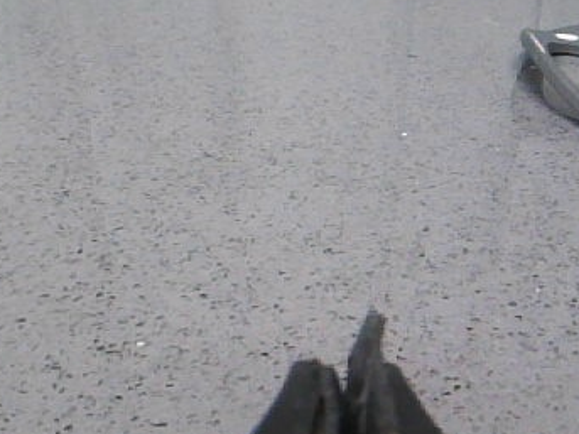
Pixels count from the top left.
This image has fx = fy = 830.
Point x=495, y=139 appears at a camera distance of 39.0 centimetres.
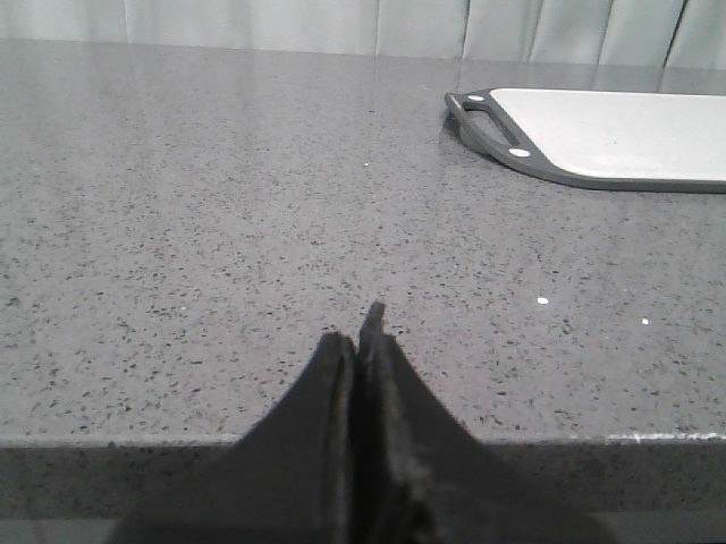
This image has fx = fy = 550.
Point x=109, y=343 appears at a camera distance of 21.5 centimetres.
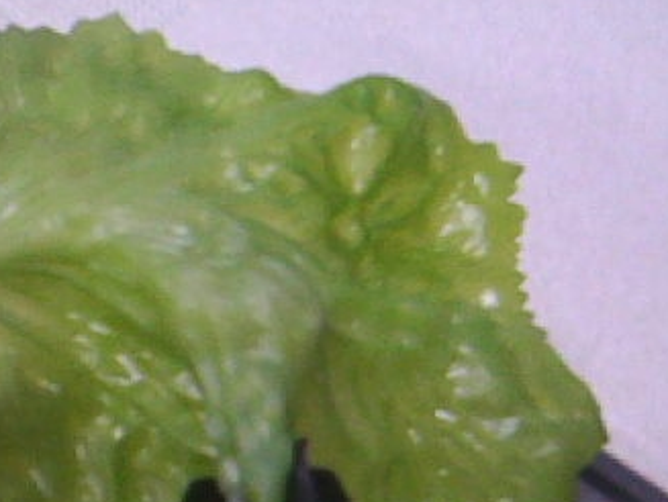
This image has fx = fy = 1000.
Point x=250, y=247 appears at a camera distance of 12.6 centimetres.
